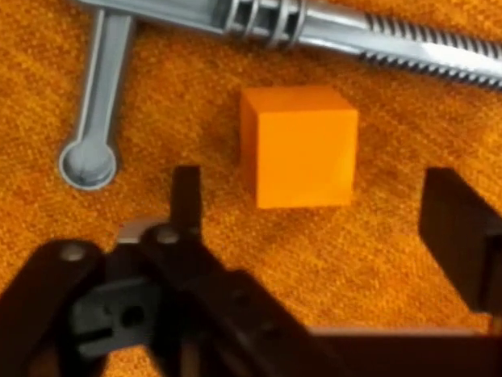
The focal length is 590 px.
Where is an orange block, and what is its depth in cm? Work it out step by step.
Location: (300, 119)
Opposite edges: (298, 86), (300, 206)
Span in pixels = sqrt((300 - 298)^2 + (206 - 86)^2) = 120 px
Physical span: about 3.1 cm
Distance = focal length * physical span / span in pixels = 590 * 3.1 / 120 = 15.2 cm
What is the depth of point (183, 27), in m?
0.143
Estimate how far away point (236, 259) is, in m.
0.181
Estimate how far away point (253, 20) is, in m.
0.142
